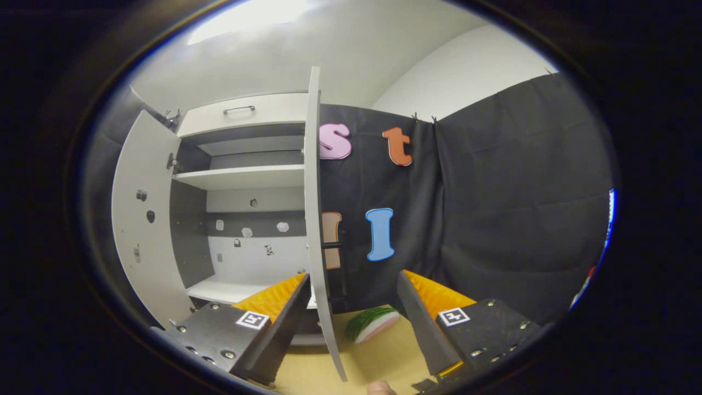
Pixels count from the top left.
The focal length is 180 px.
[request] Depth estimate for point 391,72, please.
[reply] Its depth is about 159.2 cm.
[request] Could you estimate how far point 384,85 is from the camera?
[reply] Looks like 190.6 cm.
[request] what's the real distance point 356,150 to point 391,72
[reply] approx 173.3 cm
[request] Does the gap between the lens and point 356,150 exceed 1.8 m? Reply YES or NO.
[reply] NO.
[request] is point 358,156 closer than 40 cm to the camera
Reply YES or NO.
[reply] NO.
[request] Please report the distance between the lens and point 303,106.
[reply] That's 45.1 cm.
